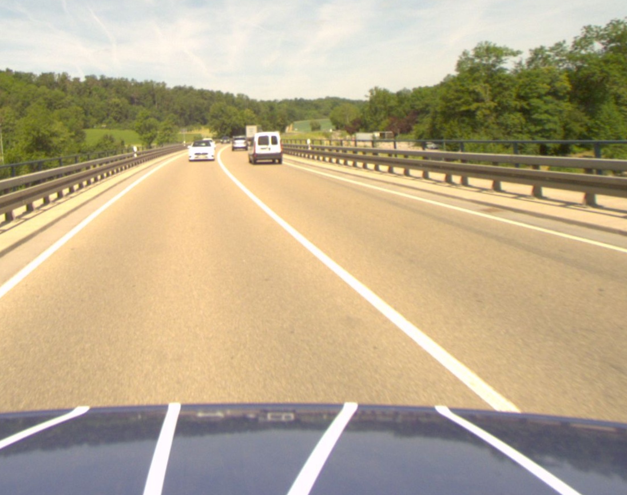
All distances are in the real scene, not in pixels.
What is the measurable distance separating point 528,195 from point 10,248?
34.5 ft

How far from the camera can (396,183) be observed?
16.6 m

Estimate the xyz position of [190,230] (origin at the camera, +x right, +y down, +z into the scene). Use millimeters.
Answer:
(-2266, -264, 9466)

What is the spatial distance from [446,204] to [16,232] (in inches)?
363

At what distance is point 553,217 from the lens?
10.3 m

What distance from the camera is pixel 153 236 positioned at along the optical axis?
874cm

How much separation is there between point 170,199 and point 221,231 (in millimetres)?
4998

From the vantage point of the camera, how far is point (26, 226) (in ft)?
30.6

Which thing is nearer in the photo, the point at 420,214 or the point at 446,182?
the point at 420,214

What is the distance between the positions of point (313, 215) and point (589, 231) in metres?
4.52

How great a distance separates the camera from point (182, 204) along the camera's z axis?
41.9 ft

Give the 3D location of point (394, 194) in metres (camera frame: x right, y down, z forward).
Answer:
(2.02, -1.48, 15.10)

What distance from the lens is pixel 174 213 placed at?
1150cm

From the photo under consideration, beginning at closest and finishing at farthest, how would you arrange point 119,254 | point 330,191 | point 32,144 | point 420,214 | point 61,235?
point 119,254
point 61,235
point 420,214
point 330,191
point 32,144

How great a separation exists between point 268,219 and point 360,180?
341 inches

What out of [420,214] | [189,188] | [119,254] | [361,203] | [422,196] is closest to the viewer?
[119,254]

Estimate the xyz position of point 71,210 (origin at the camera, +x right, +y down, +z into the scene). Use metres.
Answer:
(-5.66, -0.73, 11.42)

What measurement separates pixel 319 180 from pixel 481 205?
26.2 ft

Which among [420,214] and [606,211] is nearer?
[606,211]

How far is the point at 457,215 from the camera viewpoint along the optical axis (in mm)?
11286

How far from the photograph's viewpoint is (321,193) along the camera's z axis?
1508cm

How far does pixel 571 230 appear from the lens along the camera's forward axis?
947 centimetres

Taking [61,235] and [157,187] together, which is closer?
[61,235]
